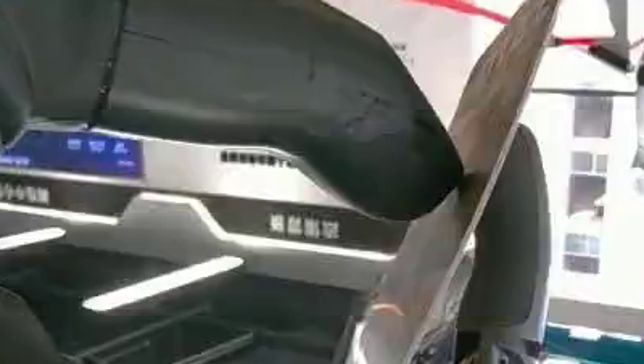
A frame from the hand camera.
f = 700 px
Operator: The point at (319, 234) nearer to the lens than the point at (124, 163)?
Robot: yes
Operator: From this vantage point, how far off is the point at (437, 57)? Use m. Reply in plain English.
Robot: Looking through the camera, the point at (437, 57) is about 5.11m away.
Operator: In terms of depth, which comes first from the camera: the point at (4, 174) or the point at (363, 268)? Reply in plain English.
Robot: Between the point at (4, 174) and the point at (363, 268), the one more in the foreground is the point at (363, 268).
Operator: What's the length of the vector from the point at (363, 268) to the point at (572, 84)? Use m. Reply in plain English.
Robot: Going straight from the point at (363, 268) to the point at (572, 84) covers 2.25m.
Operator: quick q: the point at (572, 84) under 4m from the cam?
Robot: no
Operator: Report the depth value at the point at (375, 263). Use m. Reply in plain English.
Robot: Along the camera's viewing axis, the point at (375, 263) is 5.55m out.
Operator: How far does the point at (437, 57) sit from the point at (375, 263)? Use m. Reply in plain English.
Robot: The point at (375, 263) and the point at (437, 57) are 1.66m apart.
